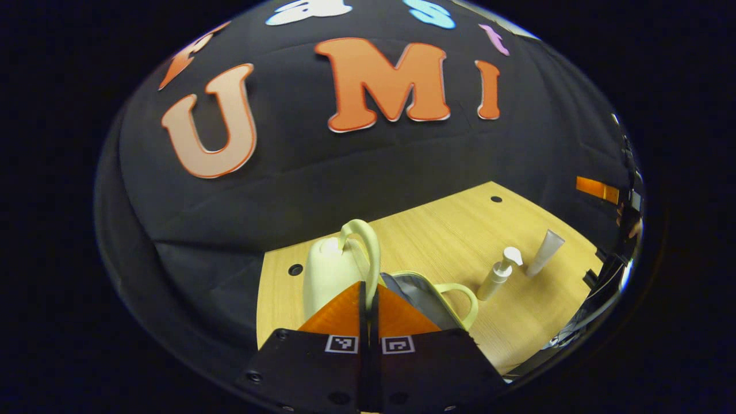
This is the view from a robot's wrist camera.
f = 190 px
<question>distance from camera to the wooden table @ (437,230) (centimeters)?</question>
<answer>42.6 centimeters</answer>
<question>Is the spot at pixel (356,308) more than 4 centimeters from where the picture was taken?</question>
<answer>yep</answer>
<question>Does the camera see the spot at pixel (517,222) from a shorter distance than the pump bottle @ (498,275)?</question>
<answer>nope</answer>
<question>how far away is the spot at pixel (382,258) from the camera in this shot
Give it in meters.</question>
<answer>0.405 meters</answer>
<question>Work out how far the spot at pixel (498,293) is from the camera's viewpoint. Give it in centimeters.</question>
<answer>23.6 centimeters</answer>
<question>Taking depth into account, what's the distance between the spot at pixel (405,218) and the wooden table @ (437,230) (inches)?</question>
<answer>4.2 inches</answer>
